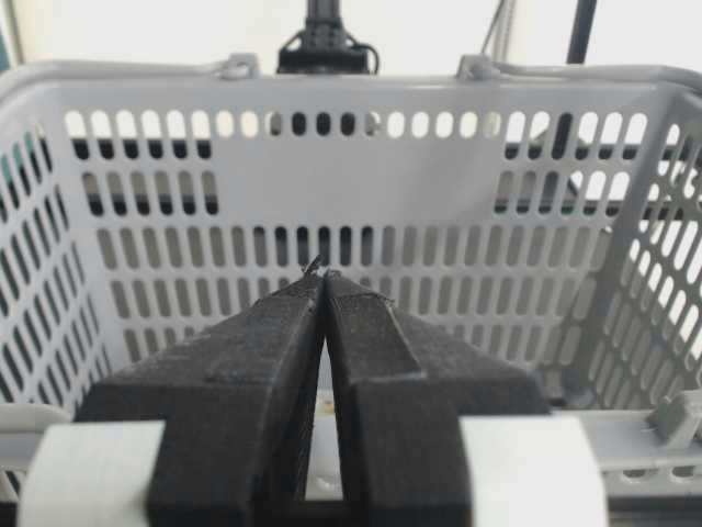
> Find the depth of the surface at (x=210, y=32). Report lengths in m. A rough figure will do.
1.06 metres
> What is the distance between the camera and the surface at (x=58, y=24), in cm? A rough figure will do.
106 centimetres
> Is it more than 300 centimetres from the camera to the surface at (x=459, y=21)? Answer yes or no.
no
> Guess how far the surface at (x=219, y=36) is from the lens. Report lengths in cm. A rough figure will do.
106 centimetres
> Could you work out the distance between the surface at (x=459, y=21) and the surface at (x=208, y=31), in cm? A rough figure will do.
38 centimetres
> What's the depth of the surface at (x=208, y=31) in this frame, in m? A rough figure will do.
1.06 metres
